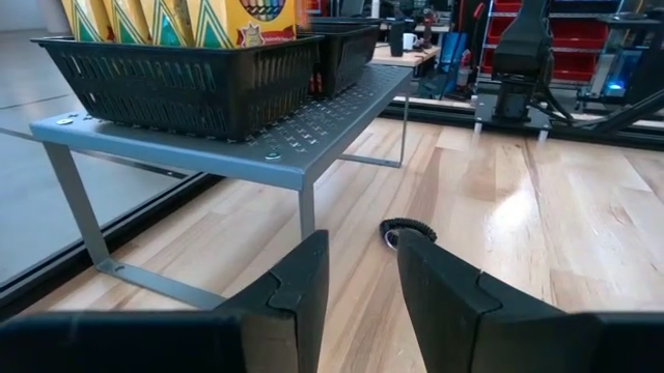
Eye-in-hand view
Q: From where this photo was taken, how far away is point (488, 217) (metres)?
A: 0.375 m
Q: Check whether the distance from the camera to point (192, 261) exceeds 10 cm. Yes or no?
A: Yes
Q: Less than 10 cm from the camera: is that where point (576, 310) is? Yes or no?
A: No
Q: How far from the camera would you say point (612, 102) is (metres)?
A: 3.136 m
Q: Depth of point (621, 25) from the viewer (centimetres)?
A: 296.4 cm
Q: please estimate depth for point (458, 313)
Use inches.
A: 2.6 in
